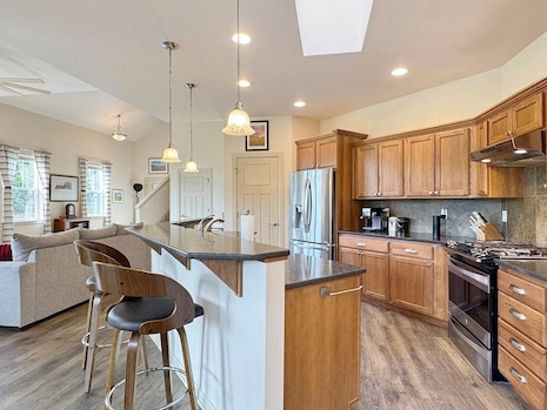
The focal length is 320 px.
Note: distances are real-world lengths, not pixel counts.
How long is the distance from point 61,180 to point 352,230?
22.7 ft

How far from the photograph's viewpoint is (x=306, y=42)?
3051 mm

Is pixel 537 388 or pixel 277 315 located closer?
pixel 277 315

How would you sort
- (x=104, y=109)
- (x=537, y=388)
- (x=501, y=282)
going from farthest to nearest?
(x=104, y=109)
(x=501, y=282)
(x=537, y=388)

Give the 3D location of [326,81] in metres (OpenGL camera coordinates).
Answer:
(0.65, 1.49, -3.90)

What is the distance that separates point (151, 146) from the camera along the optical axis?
10.1 metres

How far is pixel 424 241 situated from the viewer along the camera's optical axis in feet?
11.3

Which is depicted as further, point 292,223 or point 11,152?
point 11,152

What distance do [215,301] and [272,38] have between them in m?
2.31

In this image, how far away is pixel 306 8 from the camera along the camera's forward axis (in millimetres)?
2817

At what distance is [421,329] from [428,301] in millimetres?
306

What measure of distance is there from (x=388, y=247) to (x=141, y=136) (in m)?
8.67

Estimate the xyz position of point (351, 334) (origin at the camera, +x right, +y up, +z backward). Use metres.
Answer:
(0.44, -0.74, -1.83)

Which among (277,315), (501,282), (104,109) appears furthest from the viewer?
(104,109)

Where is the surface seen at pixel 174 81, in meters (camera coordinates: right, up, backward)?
(-1.25, 1.57, -4.17)

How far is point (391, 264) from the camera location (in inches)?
150

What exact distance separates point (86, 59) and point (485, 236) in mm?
4580

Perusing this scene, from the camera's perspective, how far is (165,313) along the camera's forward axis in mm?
1677

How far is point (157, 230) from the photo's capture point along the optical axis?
2770mm

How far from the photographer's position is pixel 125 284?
142 centimetres

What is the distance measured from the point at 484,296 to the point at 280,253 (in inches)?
73.6

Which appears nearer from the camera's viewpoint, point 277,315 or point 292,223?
point 277,315

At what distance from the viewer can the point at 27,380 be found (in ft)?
7.90
